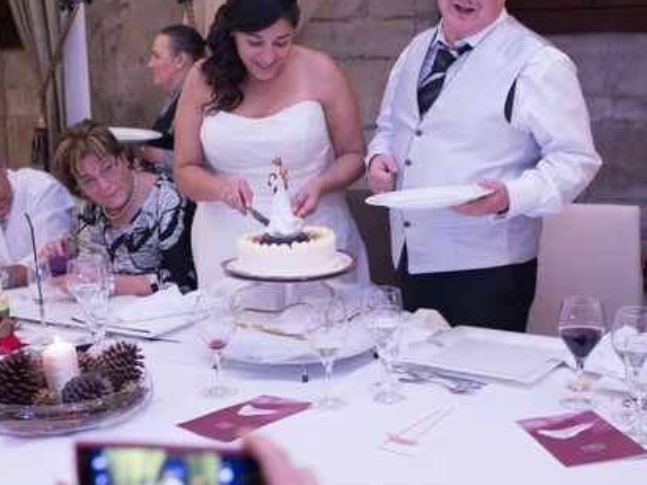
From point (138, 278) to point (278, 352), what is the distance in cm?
85

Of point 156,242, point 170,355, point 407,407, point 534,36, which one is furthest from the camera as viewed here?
point 156,242

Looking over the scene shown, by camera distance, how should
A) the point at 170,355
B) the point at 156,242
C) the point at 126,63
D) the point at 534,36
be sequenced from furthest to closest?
the point at 126,63
the point at 156,242
the point at 534,36
the point at 170,355

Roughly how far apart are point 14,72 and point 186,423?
493 cm

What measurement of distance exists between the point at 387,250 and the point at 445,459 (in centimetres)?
184

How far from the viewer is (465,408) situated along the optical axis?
5.87ft

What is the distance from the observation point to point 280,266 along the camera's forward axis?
230 cm

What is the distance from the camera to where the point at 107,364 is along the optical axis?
1854 mm

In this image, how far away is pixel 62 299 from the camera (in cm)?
266

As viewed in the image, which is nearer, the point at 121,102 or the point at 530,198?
the point at 530,198

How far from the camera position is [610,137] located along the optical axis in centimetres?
459

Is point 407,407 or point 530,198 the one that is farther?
point 530,198

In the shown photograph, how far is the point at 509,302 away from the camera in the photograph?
2791 millimetres

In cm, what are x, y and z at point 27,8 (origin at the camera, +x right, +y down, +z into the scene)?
(-164, -129, 561)

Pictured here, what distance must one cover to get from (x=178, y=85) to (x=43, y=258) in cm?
182

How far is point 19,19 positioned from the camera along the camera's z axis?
5648mm

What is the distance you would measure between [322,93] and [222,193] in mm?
515

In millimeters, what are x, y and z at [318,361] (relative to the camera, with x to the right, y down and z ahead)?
(-11, 237, 2023)

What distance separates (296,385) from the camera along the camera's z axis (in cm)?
196

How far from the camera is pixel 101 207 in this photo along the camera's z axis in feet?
10.7

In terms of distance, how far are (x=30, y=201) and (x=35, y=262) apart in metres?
0.74

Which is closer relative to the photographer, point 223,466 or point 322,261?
point 223,466

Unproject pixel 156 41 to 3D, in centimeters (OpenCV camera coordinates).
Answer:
(-73, -87, 441)
